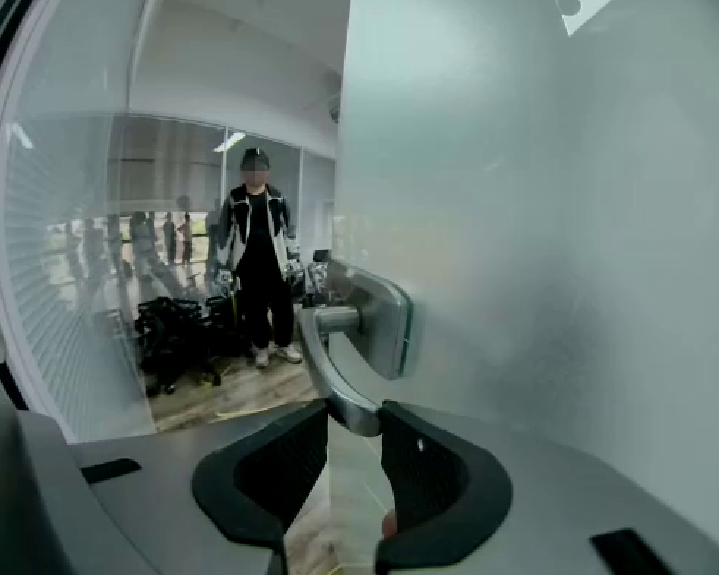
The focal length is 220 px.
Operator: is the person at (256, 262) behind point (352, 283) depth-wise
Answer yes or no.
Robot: yes
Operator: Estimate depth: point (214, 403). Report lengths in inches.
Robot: Depth: 42.9 in.
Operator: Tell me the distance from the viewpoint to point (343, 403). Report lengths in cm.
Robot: Estimated at 9.5 cm.
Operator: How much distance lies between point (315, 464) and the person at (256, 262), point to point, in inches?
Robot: It comes to 64.9 in.
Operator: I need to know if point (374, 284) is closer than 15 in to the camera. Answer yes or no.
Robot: yes
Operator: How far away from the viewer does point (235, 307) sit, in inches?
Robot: Depth: 65.7 in.
